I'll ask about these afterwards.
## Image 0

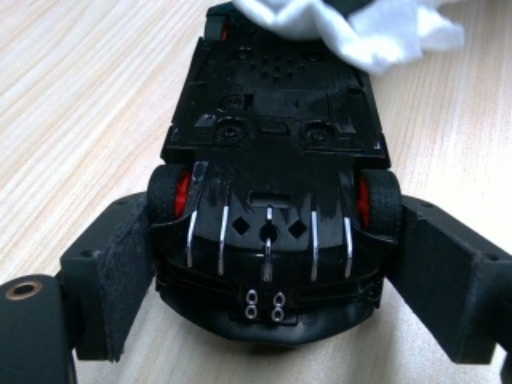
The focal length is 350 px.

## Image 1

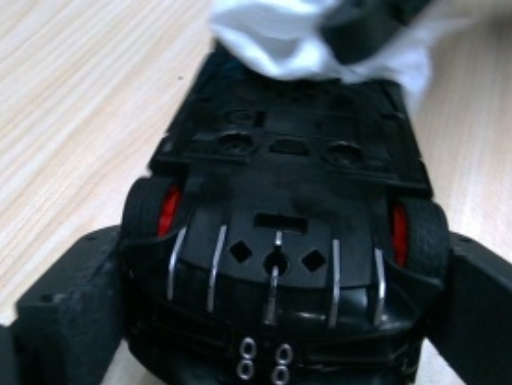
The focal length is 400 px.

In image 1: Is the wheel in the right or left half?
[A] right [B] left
A
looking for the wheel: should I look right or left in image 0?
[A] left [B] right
A
